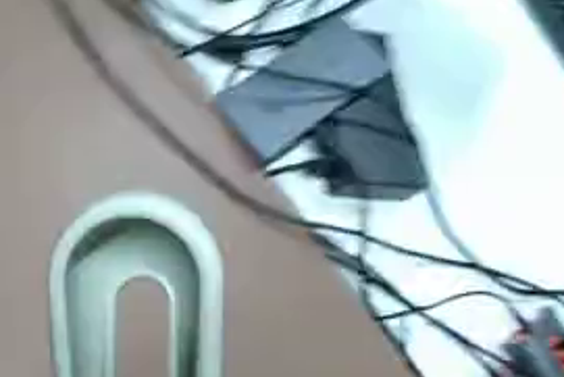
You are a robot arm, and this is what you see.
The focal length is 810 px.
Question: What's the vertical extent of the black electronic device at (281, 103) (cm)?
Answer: 5.6 cm

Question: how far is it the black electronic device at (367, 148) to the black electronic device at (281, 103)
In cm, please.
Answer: 8.7 cm

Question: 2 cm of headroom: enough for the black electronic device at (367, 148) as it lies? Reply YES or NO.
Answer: NO

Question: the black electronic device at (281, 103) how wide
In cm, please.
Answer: 6.4 cm

